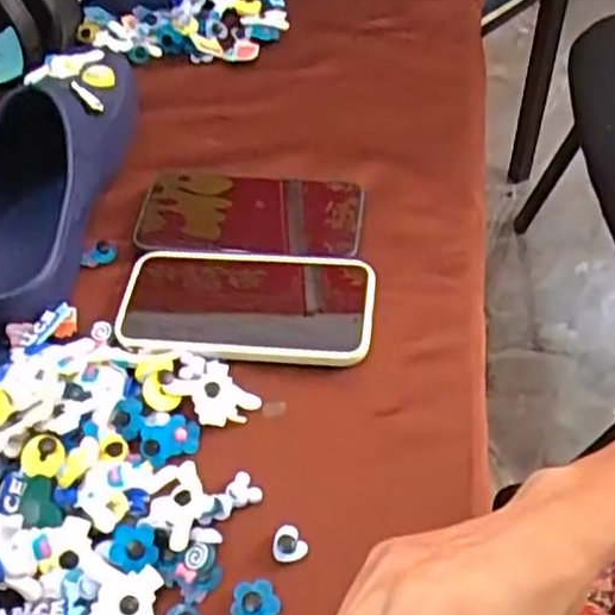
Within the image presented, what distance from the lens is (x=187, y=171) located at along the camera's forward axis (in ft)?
2.031

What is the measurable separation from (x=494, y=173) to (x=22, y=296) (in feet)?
4.105

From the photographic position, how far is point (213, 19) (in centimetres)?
75.2

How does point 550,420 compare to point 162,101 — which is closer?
point 162,101

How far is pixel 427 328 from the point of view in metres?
0.511

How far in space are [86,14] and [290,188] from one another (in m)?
0.336

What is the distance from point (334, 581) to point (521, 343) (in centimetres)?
95.4

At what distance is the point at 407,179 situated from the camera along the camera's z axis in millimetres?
603

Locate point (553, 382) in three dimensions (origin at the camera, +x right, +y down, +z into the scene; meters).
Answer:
(0.394, 0.121, 1.249)

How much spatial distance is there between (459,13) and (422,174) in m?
0.212

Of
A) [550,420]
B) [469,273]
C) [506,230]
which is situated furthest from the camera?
[506,230]

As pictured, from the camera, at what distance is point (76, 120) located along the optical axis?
55.7 cm

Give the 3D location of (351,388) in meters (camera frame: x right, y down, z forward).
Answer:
(0.028, 0.051, 0.484)

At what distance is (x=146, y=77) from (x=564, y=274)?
0.915 metres

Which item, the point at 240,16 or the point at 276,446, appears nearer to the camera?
the point at 276,446

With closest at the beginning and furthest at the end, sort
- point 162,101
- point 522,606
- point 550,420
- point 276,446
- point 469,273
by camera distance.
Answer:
point 522,606 → point 276,446 → point 469,273 → point 162,101 → point 550,420

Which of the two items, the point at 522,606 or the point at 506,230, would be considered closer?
the point at 522,606

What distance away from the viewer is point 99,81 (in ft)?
1.988

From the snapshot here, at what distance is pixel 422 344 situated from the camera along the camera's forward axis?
0.504m

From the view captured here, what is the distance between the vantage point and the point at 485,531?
12.13 inches

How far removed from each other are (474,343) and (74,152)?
0.305 m

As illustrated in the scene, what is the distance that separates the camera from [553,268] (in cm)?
139.3

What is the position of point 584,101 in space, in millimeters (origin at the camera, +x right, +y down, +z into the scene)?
(390, -289, 1134)
